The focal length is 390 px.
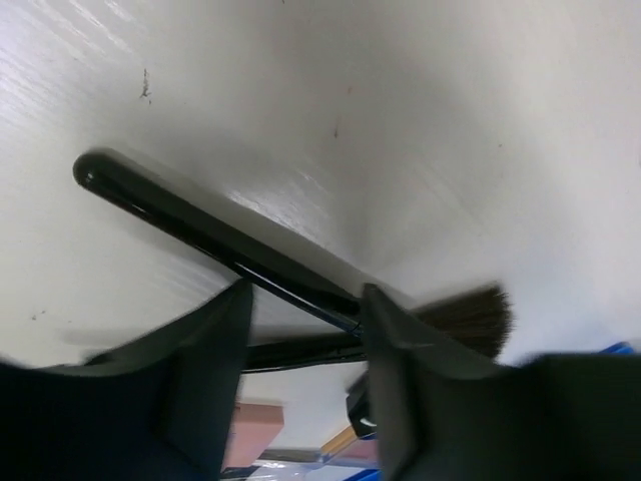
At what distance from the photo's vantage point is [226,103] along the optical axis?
105 mm

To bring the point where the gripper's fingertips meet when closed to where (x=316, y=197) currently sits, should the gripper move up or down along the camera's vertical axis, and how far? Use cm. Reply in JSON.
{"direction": "up", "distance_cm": 3.2}

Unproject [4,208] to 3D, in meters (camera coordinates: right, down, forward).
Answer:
(-0.090, -0.010, 0.111)

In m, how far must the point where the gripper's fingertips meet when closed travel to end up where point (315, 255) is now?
0.014

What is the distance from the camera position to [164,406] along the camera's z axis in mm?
69

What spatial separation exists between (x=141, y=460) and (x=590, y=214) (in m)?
0.178

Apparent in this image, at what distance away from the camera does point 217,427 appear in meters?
0.103

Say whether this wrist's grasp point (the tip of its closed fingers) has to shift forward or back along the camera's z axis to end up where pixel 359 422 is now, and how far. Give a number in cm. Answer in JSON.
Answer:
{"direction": "forward", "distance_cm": 6.0}

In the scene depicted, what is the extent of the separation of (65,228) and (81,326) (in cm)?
4.6

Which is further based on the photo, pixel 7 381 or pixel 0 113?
pixel 0 113

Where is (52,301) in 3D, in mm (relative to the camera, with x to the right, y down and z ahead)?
(-94, 20, 136)

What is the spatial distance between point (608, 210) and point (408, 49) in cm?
11.8

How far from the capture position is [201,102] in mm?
103

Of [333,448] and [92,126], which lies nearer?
[92,126]

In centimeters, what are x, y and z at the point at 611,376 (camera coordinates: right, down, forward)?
(2.5, 1.1, 3.3)

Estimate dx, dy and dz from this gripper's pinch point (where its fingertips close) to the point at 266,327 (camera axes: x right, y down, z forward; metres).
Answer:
(-0.017, 0.018, 0.017)

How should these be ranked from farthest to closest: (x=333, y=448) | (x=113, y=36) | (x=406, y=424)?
(x=333, y=448) > (x=113, y=36) > (x=406, y=424)

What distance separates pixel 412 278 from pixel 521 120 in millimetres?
72

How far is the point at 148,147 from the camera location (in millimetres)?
108

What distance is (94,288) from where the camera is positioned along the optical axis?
0.136 metres

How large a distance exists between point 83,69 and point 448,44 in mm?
93

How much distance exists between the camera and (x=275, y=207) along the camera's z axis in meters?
0.129

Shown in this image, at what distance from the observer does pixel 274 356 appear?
169 mm

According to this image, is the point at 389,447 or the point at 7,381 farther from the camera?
the point at 389,447

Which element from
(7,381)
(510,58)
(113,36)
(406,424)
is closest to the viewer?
(7,381)

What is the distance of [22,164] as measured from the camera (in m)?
0.104

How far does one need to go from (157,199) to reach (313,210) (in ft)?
0.161
